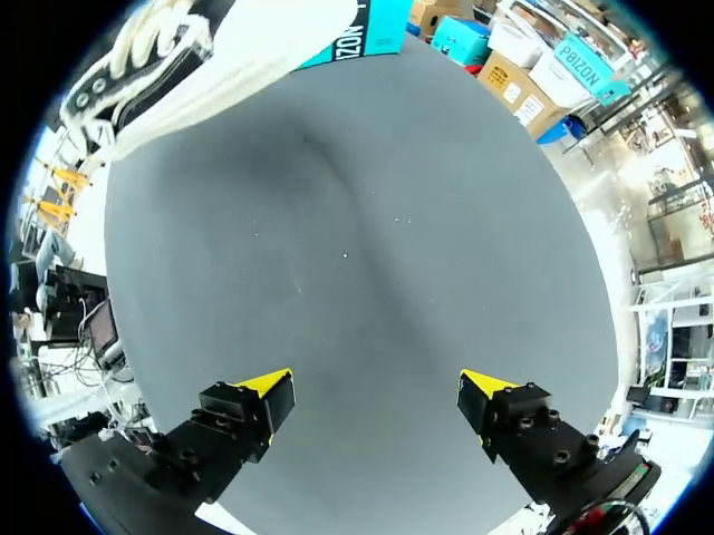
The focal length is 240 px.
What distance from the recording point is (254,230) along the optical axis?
202 mm

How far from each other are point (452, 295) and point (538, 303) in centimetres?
12.8

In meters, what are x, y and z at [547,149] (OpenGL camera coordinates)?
(1.384, 1.057, -1.235)

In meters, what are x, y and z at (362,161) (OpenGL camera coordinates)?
(-0.011, 0.131, -0.226)

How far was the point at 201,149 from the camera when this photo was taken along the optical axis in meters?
0.20

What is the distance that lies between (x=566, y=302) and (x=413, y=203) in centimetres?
25.5

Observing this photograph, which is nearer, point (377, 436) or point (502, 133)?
point (377, 436)

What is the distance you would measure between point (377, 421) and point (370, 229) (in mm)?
184

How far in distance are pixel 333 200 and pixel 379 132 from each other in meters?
0.11

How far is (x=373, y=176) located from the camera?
225 millimetres

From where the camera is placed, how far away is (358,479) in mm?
184

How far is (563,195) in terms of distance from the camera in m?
0.27

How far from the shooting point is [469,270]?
0.23 meters

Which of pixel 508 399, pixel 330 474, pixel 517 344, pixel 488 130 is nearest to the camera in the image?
pixel 508 399

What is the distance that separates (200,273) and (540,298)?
1.264ft

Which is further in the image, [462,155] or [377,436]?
[462,155]

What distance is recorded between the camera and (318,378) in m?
0.19

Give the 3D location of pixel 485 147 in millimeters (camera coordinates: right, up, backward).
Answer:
(157, 187, -256)

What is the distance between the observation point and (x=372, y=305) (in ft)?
0.68

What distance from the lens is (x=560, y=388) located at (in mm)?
230

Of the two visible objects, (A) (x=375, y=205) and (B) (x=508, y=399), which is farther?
(A) (x=375, y=205)

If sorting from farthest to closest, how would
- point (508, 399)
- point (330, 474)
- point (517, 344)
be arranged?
point (517, 344) > point (330, 474) > point (508, 399)

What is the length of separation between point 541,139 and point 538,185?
174.8cm
